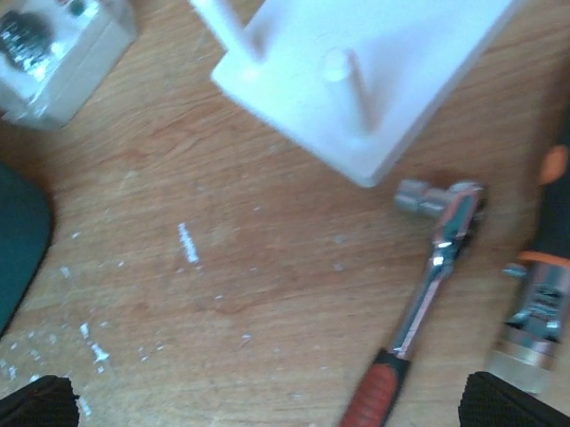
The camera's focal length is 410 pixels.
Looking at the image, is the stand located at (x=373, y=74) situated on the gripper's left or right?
right
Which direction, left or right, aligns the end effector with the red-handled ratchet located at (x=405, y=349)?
right
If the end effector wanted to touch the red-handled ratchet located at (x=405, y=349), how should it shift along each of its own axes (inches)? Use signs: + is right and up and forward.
(2.3, -1.8, 2.8)
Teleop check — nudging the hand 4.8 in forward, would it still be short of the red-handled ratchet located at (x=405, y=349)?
No.
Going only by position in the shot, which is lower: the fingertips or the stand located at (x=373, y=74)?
The fingertips.
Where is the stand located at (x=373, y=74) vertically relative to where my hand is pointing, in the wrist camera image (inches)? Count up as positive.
2.3
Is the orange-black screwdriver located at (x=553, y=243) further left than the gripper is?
No.
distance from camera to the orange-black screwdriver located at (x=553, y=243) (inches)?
6.3
